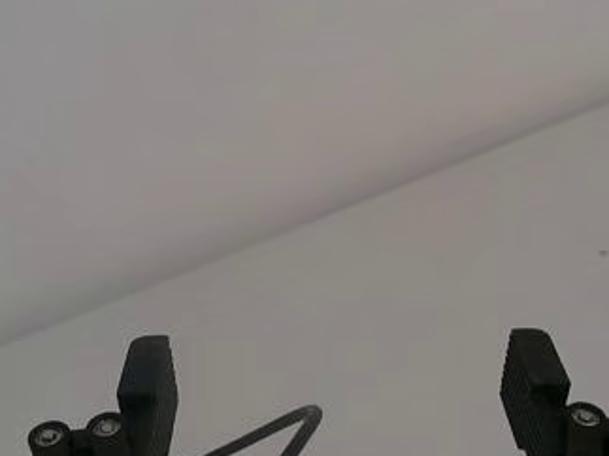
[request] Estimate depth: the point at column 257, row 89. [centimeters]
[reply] 53.9 cm or so.
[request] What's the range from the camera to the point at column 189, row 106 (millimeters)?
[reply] Depth: 529 mm.
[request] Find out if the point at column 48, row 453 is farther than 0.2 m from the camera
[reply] No.
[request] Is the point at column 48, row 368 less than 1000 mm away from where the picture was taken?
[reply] Yes.
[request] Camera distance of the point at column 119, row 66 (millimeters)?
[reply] Estimated at 501 mm.
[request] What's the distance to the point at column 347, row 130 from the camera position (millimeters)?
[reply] That's 580 mm.
